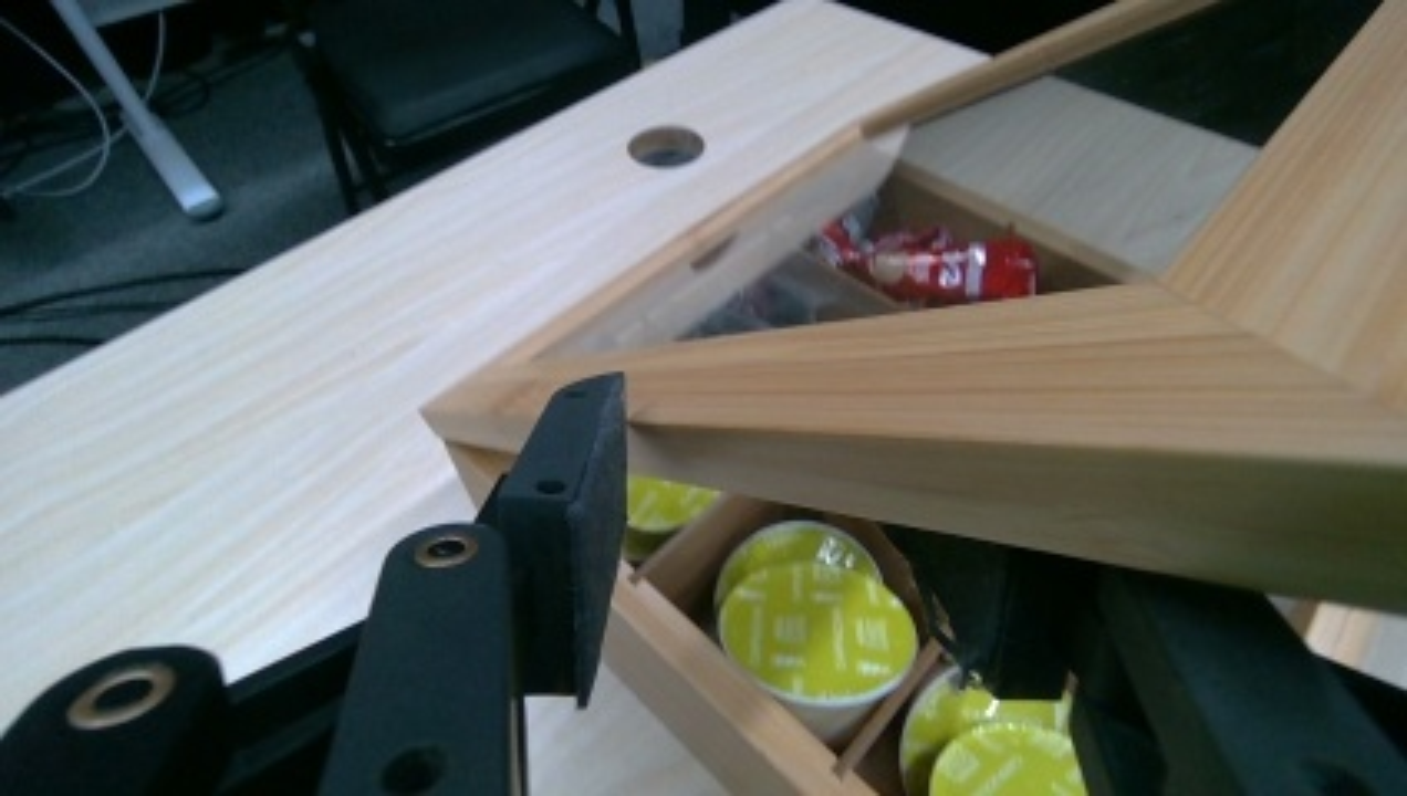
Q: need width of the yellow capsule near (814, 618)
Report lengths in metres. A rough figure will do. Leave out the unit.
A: 0.05
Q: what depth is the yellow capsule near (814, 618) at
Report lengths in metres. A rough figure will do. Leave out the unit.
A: 0.20
